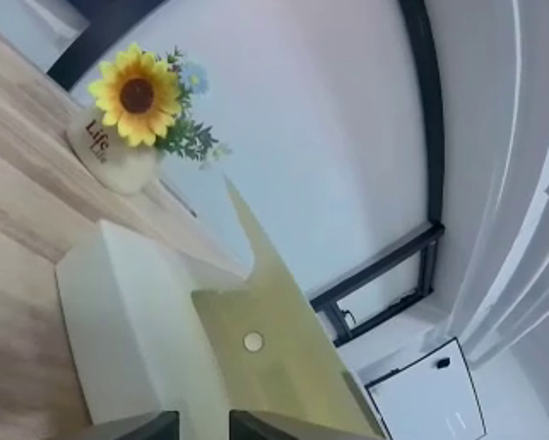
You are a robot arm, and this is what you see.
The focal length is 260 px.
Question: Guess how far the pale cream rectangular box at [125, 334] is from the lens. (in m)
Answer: Approx. 0.101 m.

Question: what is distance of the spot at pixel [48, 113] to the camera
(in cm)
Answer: Approx. 24.9 cm.

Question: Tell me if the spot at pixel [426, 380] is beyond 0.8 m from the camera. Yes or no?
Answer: Yes.

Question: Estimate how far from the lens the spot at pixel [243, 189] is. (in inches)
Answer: Approx. 39.7 in.

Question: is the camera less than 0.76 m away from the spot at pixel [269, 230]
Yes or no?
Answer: No.

